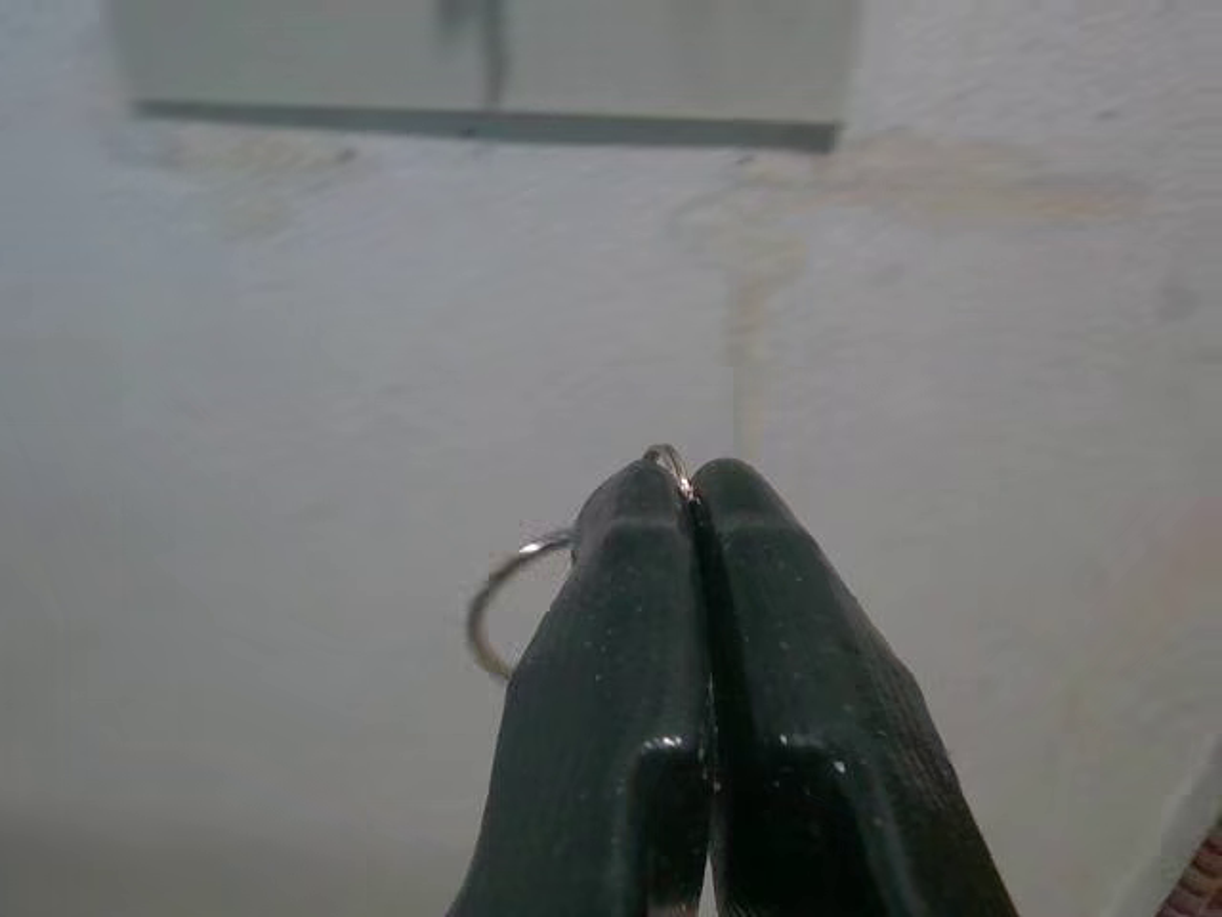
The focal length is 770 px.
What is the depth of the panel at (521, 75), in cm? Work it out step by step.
Real size ≈ 29.3 cm
Endpoints: (123, 75), (846, 75)
Size in the image = 846 − 123 = 723 px
Distance from the camera = focal length × real size / size in the image = 770 × 29.3 / 723 = 31.2 cm
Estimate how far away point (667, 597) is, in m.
0.067
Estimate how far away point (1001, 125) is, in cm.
29.7
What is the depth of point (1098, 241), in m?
0.316
